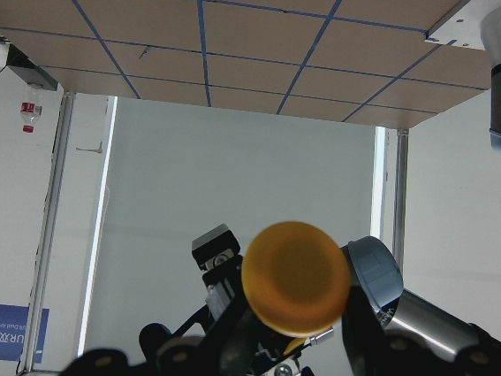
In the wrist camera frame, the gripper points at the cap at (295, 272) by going up.
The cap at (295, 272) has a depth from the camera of 5.7 inches.
